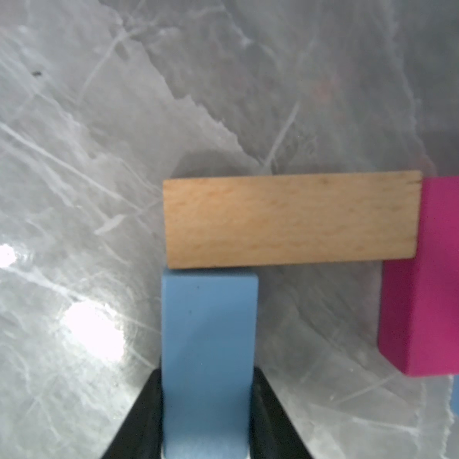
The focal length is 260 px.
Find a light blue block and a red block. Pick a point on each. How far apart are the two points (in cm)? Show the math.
Light blue block: pixel (210, 298), depth ≈ 7.6 cm
Red block: pixel (442, 287), depth ≈ 7.9 cm
Offset in the image plane ≈ 7.1 cm
Depth offset = 7.9 − 7.6 = 0.3 cm
Total distance = √(offset in the image plane² + depth offset²) = √(7.1² + 0.3²) = 7.1 cm
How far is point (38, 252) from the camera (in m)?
0.087
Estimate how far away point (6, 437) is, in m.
0.097
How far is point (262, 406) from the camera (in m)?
0.073
